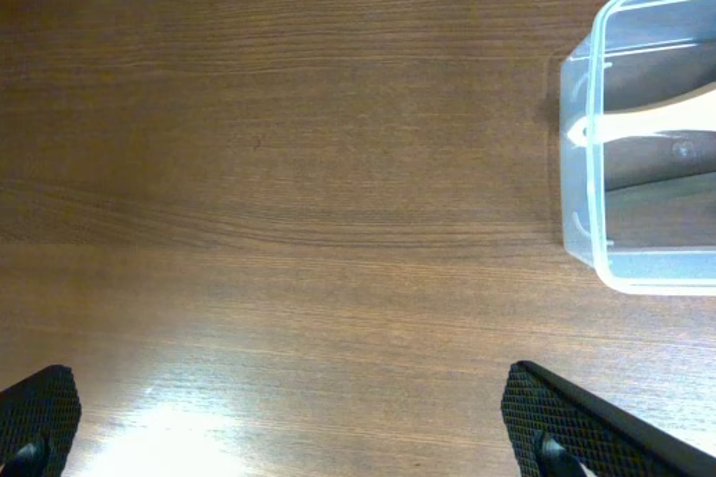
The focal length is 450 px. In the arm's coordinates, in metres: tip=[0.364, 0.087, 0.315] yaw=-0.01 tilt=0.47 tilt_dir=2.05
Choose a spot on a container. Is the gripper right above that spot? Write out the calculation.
Container: pixel (648, 185)
Where the gripper would land: (377, 250)
Error right in the image ≈ 0.213 m
Error up in the image ≈ 0.060 m
Image right, in the arm's axes = (cos(yaw), sin(yaw)) = (cos(-0.01), sin(-0.01)) = (1.000, -0.010)
Image up, in the arm's axes = (-sin(yaw), cos(yaw)) = (0.010, 1.000)
Move = error right × image right + error up × image up = 0.213 × (1.000, -0.010) + 0.060 × (0.010, 1.000) = (0.214, 0.058) m
New position = tip + move = (0.364, 0.087) + (0.214, 0.058) = (0.578, 0.145) m
Distance to move = √(0.214² + 0.058²) = 0.222 m
Lined up (within 0.02 m)? 0.222 ≥ 0.02, so no
